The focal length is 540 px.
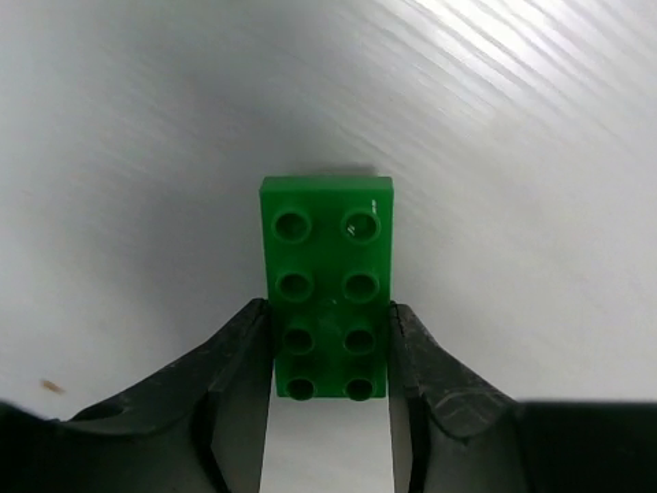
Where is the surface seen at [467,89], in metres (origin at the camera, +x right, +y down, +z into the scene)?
(0.034, -0.038, 0.130)

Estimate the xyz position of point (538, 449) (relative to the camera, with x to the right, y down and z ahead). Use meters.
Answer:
(0.015, 0.015, 0.038)

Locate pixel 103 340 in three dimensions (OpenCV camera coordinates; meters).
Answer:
(-0.067, 0.028, 0.161)

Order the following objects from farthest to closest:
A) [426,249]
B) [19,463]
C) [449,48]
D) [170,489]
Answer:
[426,249]
[449,48]
[170,489]
[19,463]

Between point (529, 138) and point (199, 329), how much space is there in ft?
0.349

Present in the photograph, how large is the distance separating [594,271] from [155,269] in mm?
126

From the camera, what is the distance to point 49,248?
0.486ft

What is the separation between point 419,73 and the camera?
129 mm

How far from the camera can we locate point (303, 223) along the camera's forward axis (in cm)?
12.5

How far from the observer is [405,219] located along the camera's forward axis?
145mm

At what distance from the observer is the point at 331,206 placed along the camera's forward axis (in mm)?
123

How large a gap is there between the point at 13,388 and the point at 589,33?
0.191 meters

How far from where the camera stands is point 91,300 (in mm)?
155

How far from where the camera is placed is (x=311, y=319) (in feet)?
0.448

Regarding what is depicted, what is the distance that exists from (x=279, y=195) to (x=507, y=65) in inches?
2.48

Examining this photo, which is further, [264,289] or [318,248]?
[264,289]

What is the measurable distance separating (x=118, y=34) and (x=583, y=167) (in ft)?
0.393

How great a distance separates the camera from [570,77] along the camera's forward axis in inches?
5.09

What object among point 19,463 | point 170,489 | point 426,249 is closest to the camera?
point 19,463

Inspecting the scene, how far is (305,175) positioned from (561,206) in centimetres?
7.0

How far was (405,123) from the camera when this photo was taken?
0.134 m

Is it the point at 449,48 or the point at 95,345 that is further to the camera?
the point at 95,345

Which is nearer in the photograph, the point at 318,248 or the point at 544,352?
the point at 318,248
